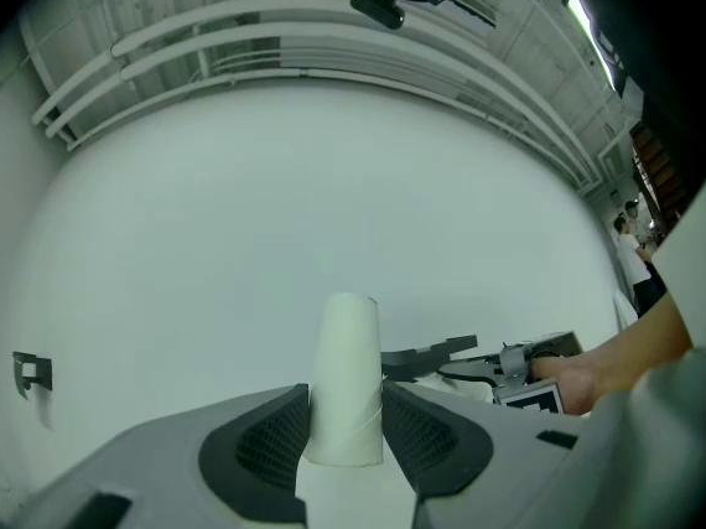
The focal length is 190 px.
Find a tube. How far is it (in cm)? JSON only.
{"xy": [346, 382], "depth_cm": 10.5}
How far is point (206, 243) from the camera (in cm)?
37.3
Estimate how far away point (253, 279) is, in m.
0.361
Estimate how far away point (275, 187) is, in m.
0.452
